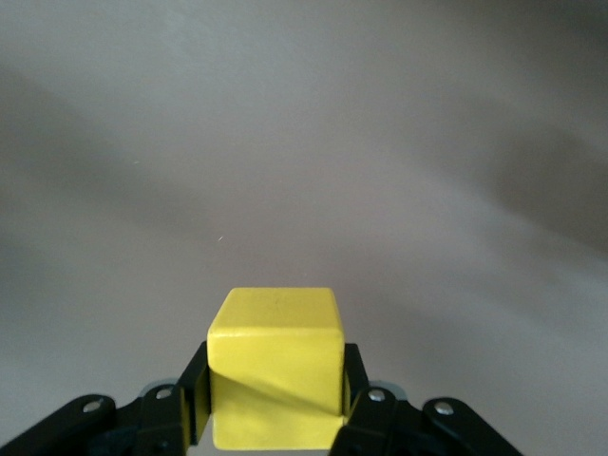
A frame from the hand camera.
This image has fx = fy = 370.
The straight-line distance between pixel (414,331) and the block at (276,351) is 35.6 cm.
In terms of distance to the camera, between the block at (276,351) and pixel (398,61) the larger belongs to pixel (398,61).
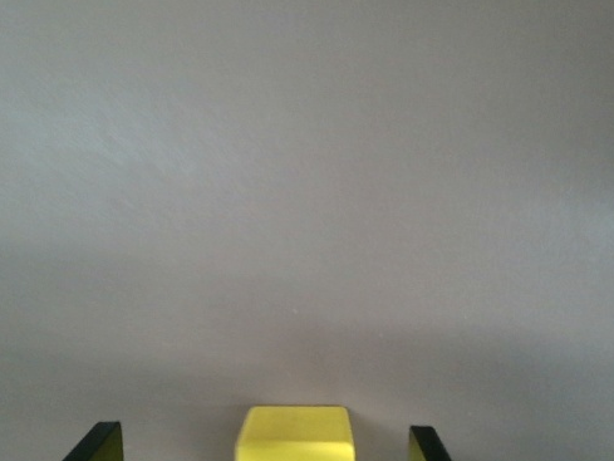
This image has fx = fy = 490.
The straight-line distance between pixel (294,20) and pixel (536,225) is 16.1 cm.
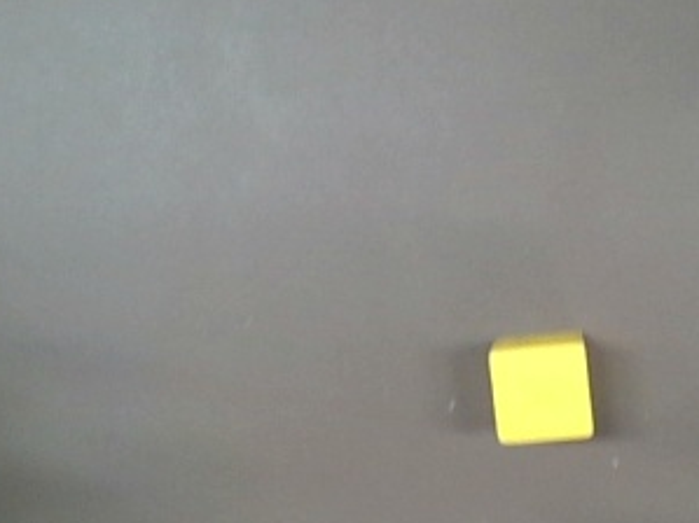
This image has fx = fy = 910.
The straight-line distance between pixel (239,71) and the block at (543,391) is 25.4 cm.
